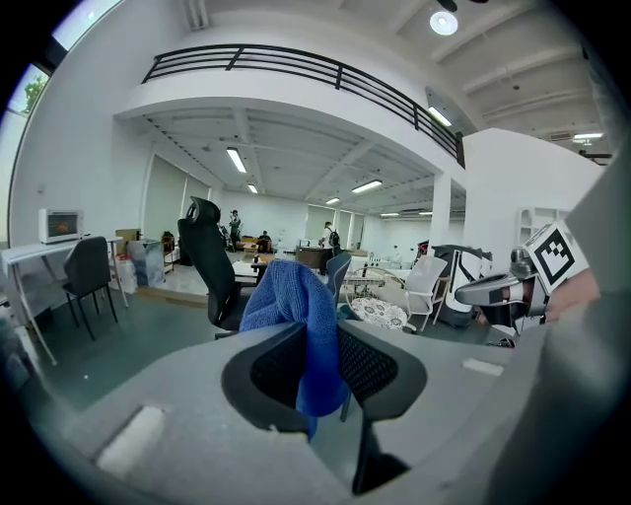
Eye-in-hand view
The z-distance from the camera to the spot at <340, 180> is 410.0cm.
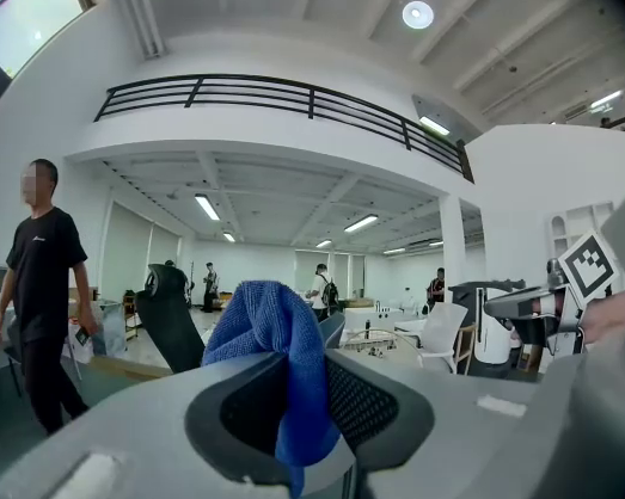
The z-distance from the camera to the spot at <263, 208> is 388.6cm.
